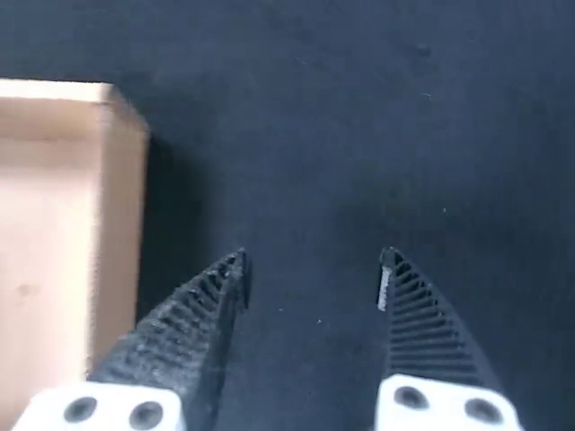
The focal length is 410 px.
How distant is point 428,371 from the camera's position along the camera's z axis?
8.5 cm

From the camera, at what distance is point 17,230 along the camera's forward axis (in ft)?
0.626

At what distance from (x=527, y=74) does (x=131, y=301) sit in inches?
8.40

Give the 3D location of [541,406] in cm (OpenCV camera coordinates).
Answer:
(11.3, 8.6, 17.8)

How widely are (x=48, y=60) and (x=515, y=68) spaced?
227 millimetres

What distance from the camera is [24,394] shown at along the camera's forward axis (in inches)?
7.13

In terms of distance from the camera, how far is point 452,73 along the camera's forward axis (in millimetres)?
197

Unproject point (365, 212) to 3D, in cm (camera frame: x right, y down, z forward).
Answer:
(3.8, 0.1, 19.0)

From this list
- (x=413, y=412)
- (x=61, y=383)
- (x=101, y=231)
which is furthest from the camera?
(x=61, y=383)

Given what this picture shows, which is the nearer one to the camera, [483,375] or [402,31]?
[483,375]

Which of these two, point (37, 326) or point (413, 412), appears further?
point (37, 326)

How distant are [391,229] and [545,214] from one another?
71 mm

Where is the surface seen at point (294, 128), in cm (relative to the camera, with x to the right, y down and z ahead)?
(0.5, -3.9, 19.5)

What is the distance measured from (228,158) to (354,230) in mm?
68

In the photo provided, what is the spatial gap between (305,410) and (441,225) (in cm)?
10.3

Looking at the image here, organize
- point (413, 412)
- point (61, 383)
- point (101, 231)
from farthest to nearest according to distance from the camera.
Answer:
point (61, 383) → point (101, 231) → point (413, 412)

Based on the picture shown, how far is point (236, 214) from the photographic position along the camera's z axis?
0.191 m

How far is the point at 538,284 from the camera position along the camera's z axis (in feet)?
0.605

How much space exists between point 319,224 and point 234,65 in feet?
0.290

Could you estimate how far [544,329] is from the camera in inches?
7.17

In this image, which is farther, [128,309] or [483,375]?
[128,309]

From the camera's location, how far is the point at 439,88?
0.196 m

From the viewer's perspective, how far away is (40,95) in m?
0.142
